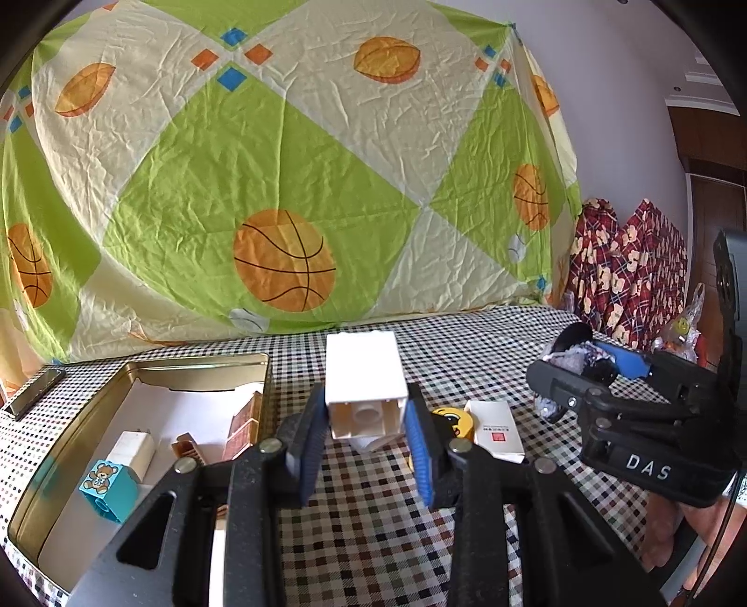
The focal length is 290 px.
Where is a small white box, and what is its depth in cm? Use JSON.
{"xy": [364, 384], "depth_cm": 10.8}
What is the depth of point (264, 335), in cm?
46.6
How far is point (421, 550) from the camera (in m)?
0.134
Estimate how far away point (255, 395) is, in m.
0.232
